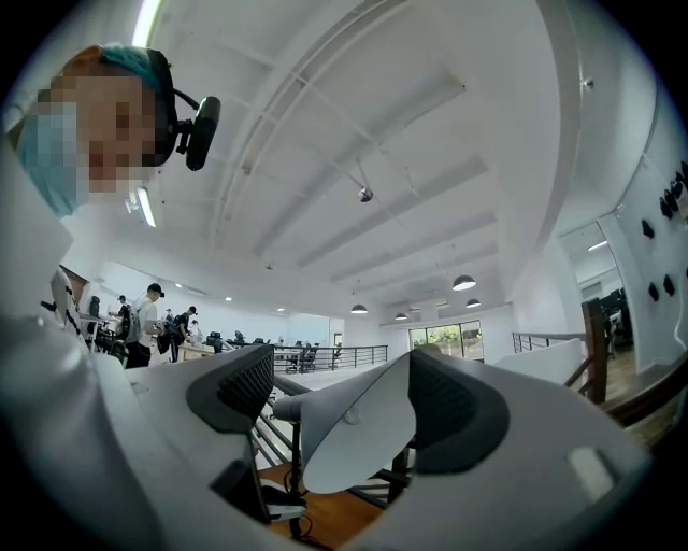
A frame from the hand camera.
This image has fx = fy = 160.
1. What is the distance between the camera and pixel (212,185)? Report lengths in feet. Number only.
7.8
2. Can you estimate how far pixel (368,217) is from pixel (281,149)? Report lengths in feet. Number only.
7.0
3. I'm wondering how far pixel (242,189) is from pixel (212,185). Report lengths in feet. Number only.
2.2
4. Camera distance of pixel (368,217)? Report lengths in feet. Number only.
11.2
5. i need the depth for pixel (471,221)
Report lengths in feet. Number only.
10.2
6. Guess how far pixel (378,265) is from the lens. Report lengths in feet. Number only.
15.4
